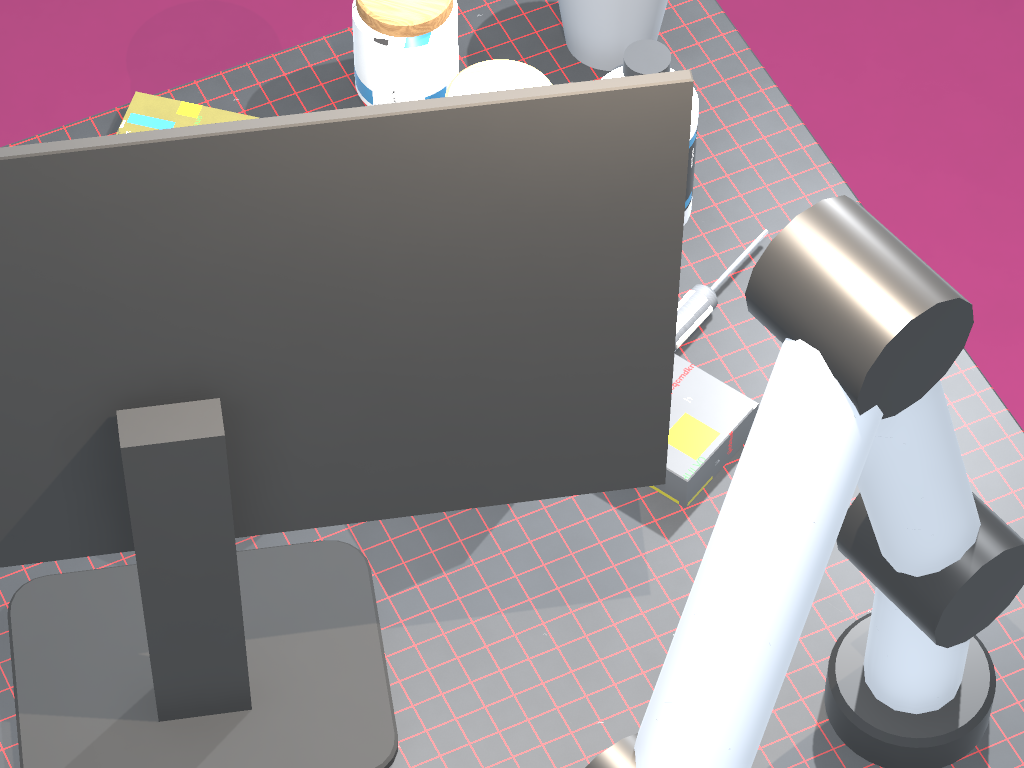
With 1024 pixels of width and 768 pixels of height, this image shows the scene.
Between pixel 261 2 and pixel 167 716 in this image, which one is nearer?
pixel 167 716

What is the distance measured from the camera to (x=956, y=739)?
2.00 metres

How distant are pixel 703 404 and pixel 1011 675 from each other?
256 millimetres

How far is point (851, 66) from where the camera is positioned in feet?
11.12

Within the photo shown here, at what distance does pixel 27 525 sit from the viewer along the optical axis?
1.91m

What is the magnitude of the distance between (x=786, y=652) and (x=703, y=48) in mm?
797

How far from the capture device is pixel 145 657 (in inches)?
81.11

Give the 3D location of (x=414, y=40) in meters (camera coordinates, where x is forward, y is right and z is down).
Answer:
(2.273, -0.064, -0.225)

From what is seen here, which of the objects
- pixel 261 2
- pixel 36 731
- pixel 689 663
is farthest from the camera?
pixel 261 2

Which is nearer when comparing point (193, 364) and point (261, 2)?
point (193, 364)

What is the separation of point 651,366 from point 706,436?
0.871 ft

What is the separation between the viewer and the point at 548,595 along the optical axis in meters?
2.10

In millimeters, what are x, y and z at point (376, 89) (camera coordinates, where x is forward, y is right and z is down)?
(2314, -90, -197)

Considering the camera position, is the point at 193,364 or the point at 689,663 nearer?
the point at 689,663

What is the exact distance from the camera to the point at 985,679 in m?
2.02

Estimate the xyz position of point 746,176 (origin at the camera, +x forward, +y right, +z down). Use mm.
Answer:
(2307, 156, -138)

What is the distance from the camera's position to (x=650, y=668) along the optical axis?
2.07 meters

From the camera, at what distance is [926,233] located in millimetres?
3262

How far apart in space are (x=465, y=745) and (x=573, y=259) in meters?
0.37

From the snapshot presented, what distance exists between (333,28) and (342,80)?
107.2cm

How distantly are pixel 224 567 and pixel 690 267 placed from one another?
1.547 feet

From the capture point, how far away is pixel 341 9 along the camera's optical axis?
3.43 m

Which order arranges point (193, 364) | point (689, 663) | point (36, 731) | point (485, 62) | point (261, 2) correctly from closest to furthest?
point (689, 663) < point (193, 364) < point (36, 731) < point (485, 62) < point (261, 2)
